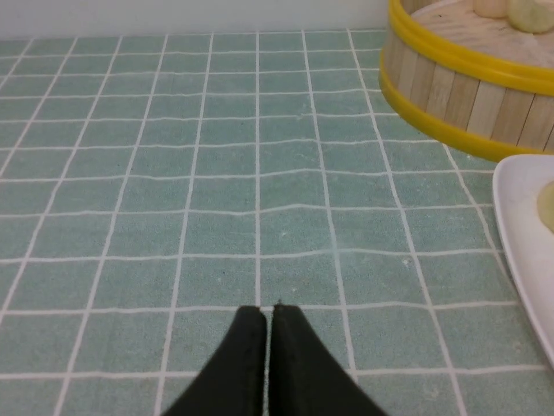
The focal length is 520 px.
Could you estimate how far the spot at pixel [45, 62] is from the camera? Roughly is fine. 20 inches
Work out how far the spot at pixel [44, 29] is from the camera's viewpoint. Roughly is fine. 21 inches
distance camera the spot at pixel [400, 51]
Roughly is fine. 16 inches
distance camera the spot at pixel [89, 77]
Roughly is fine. 19 inches
